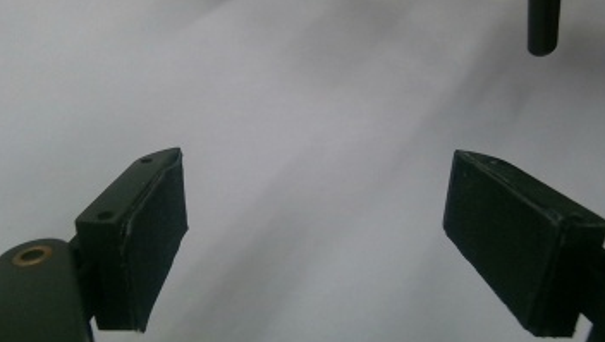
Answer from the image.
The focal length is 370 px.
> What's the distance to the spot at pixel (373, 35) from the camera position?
~0.241m.
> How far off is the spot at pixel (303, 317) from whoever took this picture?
~0.150m.
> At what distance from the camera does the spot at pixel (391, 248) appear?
~0.172m.
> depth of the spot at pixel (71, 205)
~0.152m.
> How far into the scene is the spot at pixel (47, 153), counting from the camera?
~0.161m.
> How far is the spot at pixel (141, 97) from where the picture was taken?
~0.185m.
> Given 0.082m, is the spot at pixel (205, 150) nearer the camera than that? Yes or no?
No.
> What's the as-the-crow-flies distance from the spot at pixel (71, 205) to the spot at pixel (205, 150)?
~0.063m.
